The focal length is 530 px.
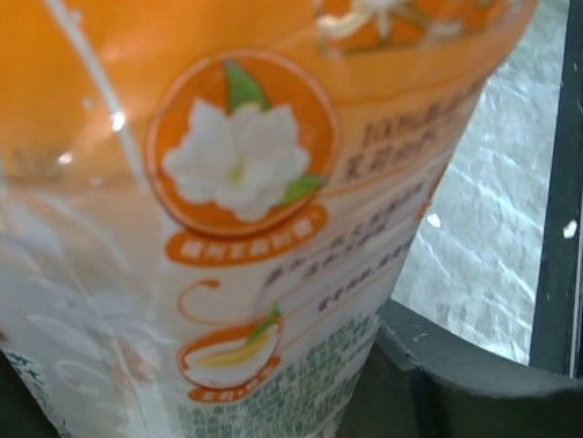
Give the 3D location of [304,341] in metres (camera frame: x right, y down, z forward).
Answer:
(0.002, 0.016, 0.069)

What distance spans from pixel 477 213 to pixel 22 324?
36.0 centimetres

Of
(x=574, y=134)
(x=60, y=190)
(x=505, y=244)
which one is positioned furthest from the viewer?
(x=574, y=134)

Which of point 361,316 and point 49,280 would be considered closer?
point 49,280

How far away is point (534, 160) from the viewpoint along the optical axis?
412 millimetres

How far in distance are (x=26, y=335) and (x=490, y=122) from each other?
1.365 ft

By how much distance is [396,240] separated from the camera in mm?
69

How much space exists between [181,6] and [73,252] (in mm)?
26

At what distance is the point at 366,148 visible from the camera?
52 millimetres

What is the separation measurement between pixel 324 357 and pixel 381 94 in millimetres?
41

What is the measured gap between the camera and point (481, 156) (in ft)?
1.342

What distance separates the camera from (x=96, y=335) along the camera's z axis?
6.1cm

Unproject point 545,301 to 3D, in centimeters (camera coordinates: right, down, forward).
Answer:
(16.3, 5.3, 36.0)

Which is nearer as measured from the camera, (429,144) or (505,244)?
(429,144)

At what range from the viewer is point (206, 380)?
6.6cm

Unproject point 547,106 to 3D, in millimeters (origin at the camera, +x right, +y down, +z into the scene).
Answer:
(202, -90, 440)

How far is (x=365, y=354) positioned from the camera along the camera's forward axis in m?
0.090

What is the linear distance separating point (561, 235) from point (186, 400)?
1.232 ft

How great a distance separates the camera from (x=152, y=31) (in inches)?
1.60

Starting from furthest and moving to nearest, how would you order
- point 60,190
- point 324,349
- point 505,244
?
point 505,244 > point 324,349 > point 60,190

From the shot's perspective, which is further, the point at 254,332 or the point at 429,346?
the point at 429,346

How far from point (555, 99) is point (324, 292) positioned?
0.446 metres

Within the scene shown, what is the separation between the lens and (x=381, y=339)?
0.092 meters
